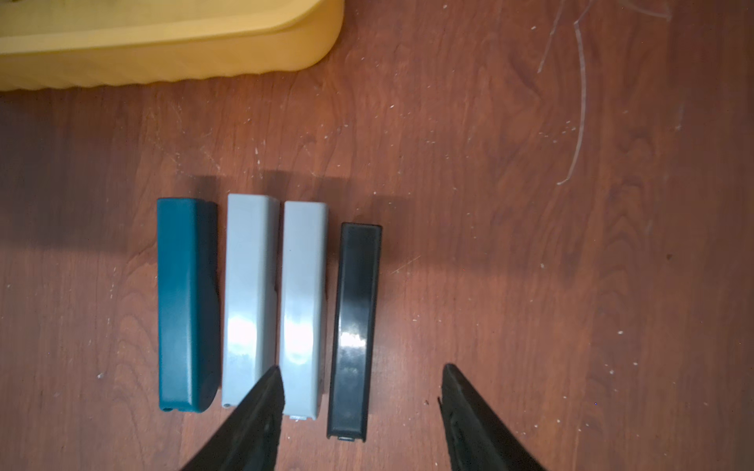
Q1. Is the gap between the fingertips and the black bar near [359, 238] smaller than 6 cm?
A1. No

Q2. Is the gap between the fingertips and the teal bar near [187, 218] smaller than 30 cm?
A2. Yes

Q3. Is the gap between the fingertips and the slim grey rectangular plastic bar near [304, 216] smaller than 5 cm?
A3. No

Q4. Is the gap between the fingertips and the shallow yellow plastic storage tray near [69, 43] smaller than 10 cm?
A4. No

